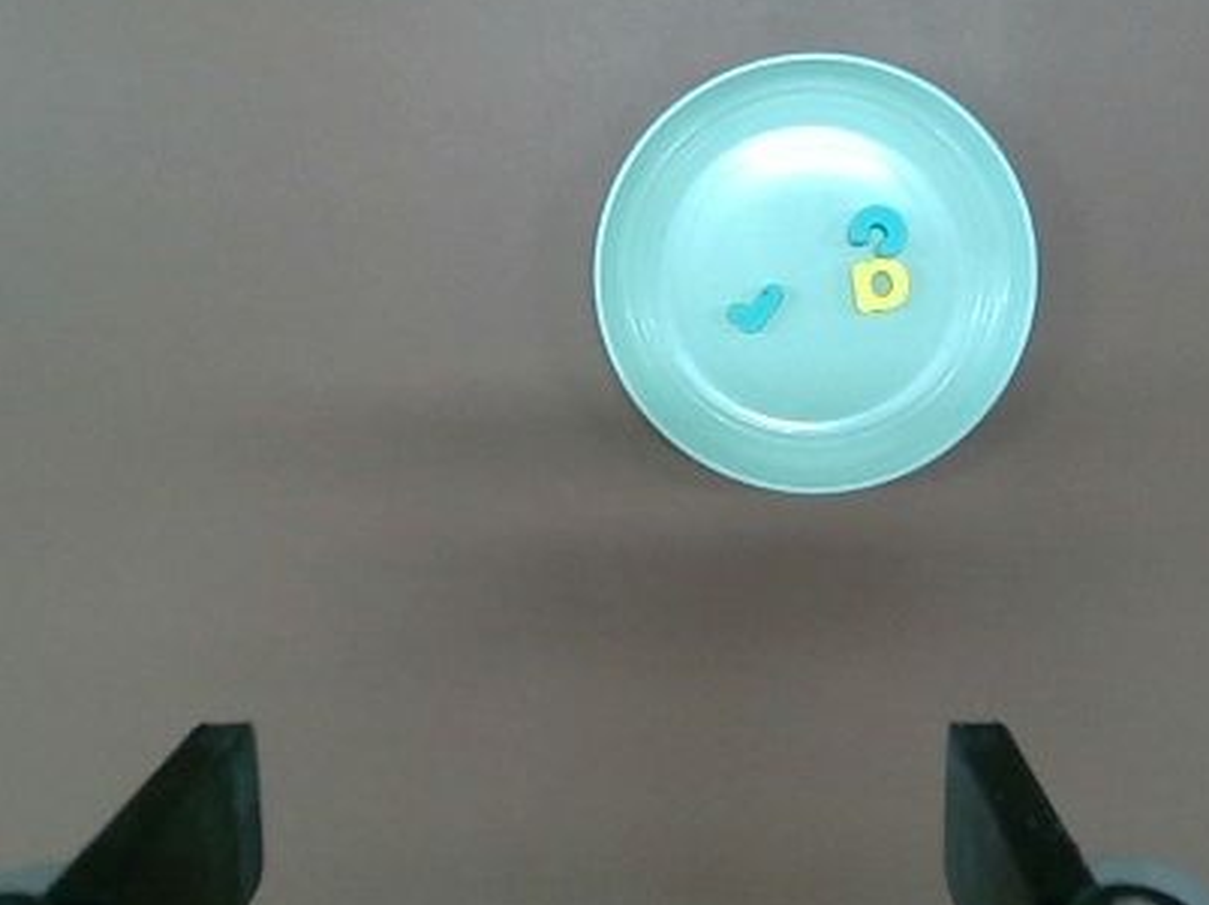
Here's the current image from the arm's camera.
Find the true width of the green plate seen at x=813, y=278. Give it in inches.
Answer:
7.8 in.
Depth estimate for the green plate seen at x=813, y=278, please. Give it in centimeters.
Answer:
54.0 cm.
